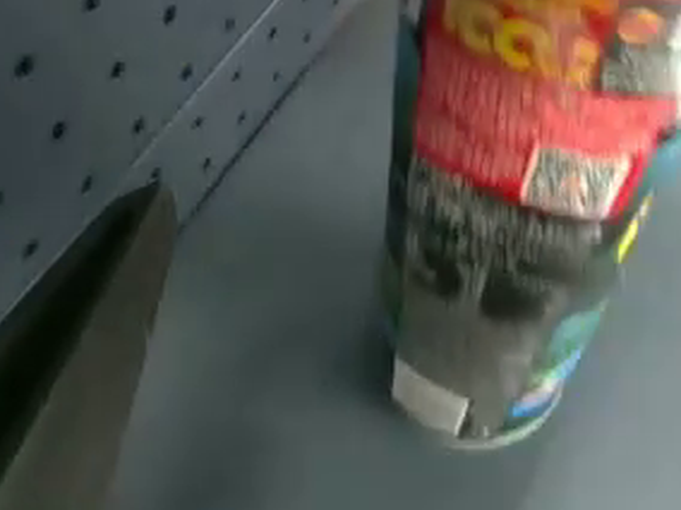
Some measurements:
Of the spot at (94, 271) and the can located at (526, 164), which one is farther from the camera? can located at (526, 164)
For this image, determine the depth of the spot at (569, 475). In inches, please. 9.9
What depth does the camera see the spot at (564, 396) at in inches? 10.5
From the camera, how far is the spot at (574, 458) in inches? 10.0
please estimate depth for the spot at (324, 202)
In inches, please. 12.2
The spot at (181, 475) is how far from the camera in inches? 10.2
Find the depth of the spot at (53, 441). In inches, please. 3.5
